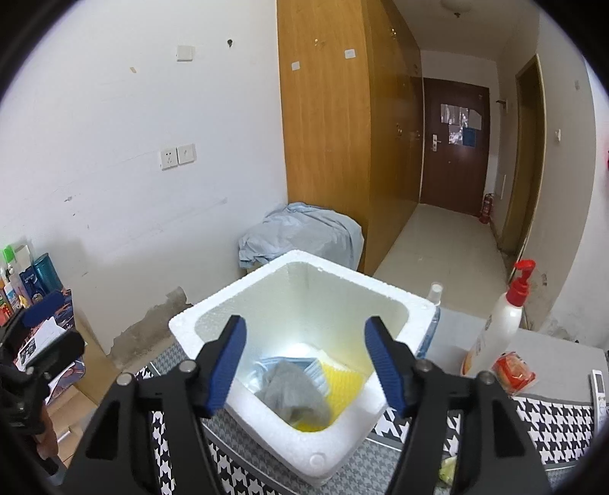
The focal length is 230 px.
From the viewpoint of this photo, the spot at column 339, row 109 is 3.6 feet away.
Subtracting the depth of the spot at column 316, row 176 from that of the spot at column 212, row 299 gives -3.9 feet.
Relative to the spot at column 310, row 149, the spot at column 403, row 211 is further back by 3.2 feet.
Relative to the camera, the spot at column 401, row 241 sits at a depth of 7.3 feet.
